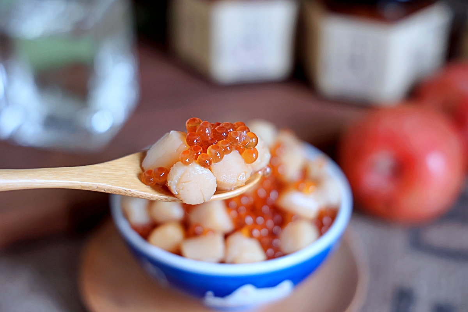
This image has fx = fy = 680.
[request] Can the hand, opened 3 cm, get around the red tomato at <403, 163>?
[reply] No
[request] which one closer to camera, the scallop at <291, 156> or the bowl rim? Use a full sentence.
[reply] Between the scallop at <291, 156> and the bowl rim, the one closer to the camera is the bowl rim.
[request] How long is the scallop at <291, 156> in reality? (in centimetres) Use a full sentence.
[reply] From one end to the other, the scallop at <291, 156> is roughly 2.6 cm.
